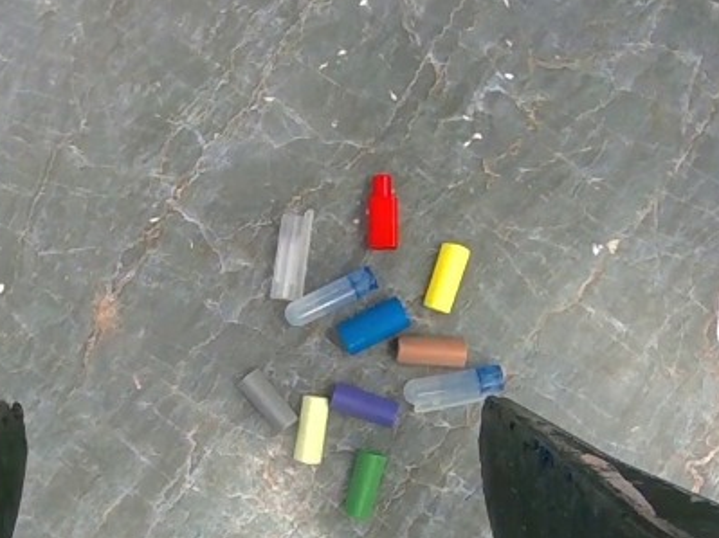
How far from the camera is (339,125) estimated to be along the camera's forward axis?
0.375 m

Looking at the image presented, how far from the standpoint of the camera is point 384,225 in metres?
0.358

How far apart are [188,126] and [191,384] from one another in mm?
124

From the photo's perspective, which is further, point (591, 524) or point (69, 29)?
point (69, 29)

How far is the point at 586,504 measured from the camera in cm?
10.2

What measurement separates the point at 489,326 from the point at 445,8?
0.495 feet

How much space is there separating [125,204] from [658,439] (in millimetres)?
268

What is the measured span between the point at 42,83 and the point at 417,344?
0.223 m

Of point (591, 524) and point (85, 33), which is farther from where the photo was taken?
point (85, 33)

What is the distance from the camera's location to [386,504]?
0.356 m

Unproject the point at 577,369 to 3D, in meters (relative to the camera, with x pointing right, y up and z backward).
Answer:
(0.096, -0.046, -0.363)

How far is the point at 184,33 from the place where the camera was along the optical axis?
1.244ft

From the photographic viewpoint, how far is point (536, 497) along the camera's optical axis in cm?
12.0

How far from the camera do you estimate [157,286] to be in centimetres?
36.6

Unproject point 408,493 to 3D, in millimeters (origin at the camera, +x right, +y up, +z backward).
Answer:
(21, -103, -356)

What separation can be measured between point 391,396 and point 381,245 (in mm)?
70

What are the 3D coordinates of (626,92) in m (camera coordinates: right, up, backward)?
(0.119, 0.080, -0.377)

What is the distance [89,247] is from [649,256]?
0.260m

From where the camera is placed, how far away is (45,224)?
368 millimetres

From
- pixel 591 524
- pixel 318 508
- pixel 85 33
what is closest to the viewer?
pixel 591 524

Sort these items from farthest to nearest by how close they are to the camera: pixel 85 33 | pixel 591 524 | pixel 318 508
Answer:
pixel 85 33, pixel 318 508, pixel 591 524

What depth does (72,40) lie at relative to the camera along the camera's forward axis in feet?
1.242
